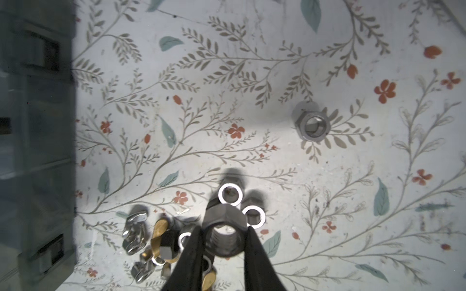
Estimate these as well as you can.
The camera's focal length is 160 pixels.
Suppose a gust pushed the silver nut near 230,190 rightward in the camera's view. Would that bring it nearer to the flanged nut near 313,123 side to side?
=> yes
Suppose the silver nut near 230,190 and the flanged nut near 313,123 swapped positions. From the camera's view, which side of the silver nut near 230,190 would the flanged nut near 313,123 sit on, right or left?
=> left
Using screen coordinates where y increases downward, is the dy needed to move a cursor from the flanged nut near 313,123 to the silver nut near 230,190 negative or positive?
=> positive
